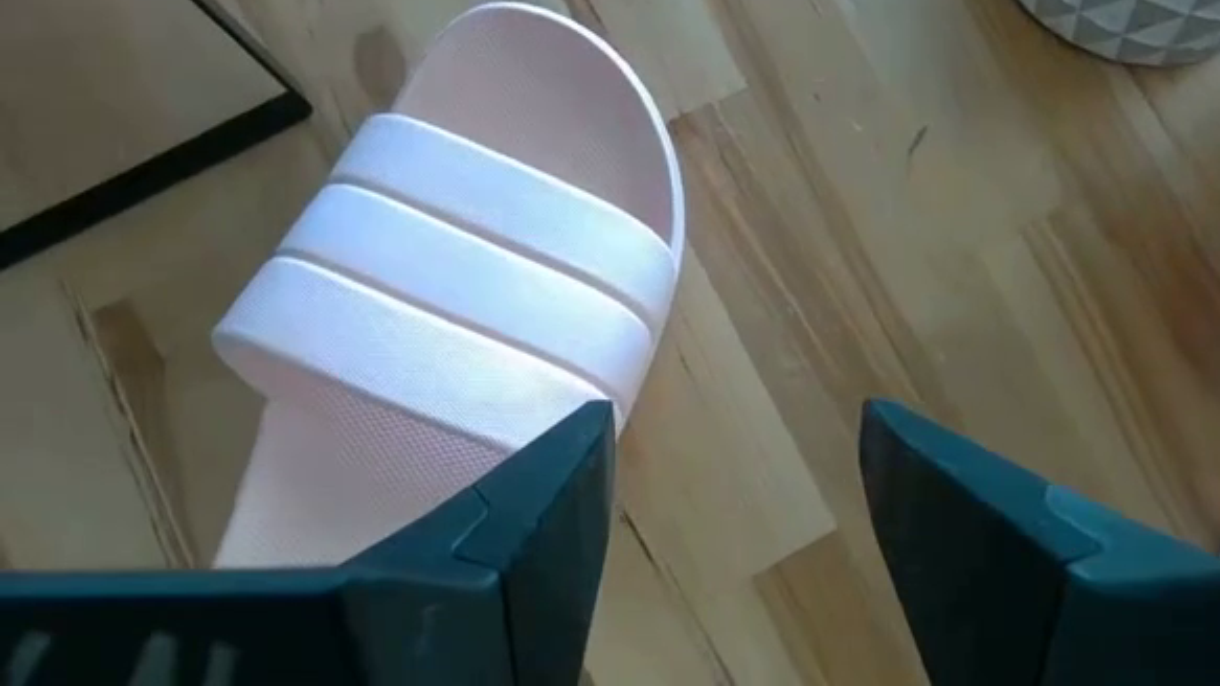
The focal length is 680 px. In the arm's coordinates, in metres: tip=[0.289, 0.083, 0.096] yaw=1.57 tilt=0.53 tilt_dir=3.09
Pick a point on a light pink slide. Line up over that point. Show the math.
Light pink slide: pixel (453, 306)
Spot straight below the gripper: (705, 426)
Offset right in the picture ≈ -0.064 m
Offset up in the picture ≈ 0.028 m
Picture right, in the arm's axes = (cos(yaw), sin(yaw)) = (cos(1.57), sin(1.57)) = (0.001, 1.000)
Picture up, in the arm's axes = (-sin(yaw), cos(yaw)) = (-1.000, 0.001)
Move = offset right × picture right + offset up × picture up = -0.064 × (0.001, 1.000) + 0.028 × (-1.000, 0.001) = (-0.028, -0.064) m
Goal = tip + move = (0.289, 0.083) + (-0.028, -0.064) = (0.261, 0.019) m
Length of the move = √((-0.028)² + (-0.064)²) = 0.070 m
Already lined up (within 0.02 m)? 0.070 ≥ 0.02, so no
